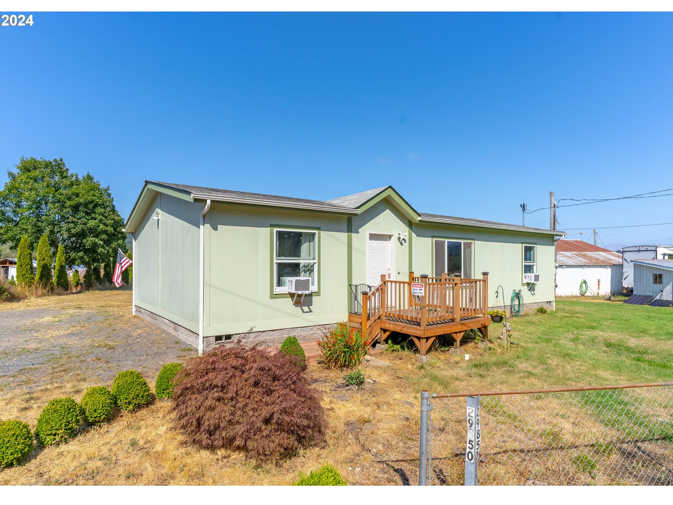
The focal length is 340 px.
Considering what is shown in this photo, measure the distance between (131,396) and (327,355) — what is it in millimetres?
3020

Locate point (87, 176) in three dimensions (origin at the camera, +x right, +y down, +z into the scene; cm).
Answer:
(-1864, -571, 2534)

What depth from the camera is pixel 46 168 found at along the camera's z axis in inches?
941

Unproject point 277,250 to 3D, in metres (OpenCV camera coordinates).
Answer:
(-1.29, -0.05, 7.43)

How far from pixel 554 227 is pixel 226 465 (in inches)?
737

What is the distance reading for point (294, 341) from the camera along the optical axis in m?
5.65

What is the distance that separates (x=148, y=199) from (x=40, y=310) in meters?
7.51

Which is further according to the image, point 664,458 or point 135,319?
point 135,319

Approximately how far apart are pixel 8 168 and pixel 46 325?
21663mm

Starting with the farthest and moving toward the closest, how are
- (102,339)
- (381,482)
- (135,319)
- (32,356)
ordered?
(135,319) → (102,339) → (32,356) → (381,482)

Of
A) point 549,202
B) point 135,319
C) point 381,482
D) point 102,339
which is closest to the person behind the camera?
point 381,482

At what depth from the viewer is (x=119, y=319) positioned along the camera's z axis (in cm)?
1111

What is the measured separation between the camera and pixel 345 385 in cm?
523

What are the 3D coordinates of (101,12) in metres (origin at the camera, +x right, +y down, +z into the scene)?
(-3.03, -3.10, 4.34)

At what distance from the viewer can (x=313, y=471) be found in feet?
8.84

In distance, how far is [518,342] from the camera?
26.6ft

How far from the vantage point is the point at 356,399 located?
464 centimetres

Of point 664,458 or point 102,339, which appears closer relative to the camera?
point 664,458

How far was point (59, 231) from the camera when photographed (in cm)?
2214

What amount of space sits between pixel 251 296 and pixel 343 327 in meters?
2.09

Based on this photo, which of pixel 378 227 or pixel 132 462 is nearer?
pixel 132 462

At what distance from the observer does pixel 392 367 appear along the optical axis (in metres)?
6.18

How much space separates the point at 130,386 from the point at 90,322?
807cm
